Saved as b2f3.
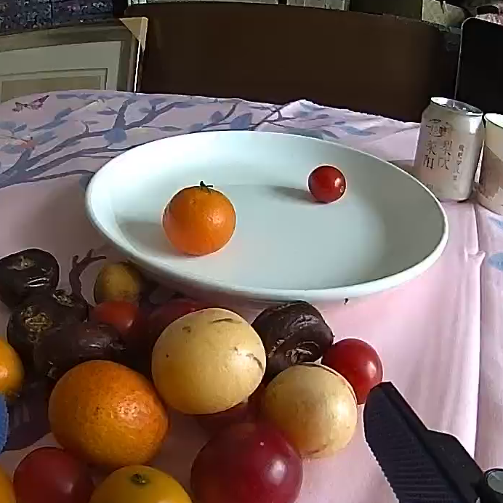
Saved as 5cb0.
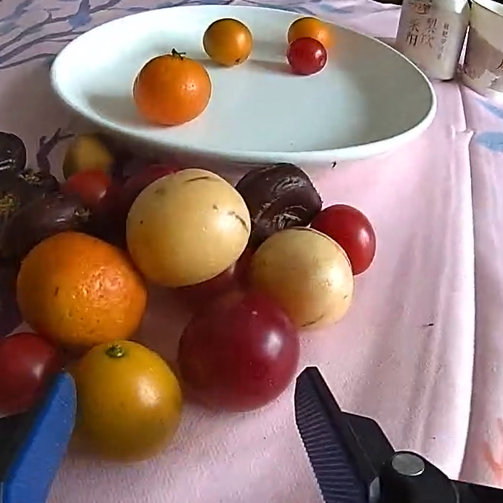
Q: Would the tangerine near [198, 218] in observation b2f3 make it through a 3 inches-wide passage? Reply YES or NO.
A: YES.
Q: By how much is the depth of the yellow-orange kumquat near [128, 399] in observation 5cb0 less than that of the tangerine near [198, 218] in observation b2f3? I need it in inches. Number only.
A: 5.7
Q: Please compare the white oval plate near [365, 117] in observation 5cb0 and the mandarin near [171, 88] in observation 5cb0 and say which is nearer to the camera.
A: mandarin
